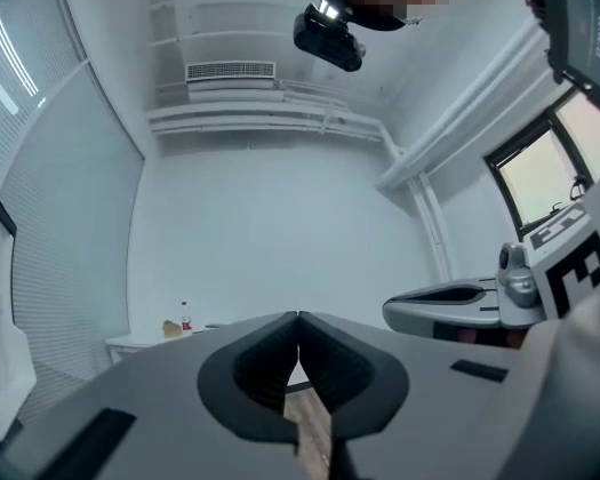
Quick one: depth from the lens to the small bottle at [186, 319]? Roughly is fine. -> About 101 cm
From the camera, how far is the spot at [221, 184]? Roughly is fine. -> About 163 cm
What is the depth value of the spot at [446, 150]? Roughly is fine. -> About 152 cm
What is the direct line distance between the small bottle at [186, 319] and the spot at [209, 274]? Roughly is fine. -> About 45 cm
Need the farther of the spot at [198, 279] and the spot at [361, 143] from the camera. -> The spot at [361, 143]
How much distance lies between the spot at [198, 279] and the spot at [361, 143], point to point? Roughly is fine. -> About 275 cm
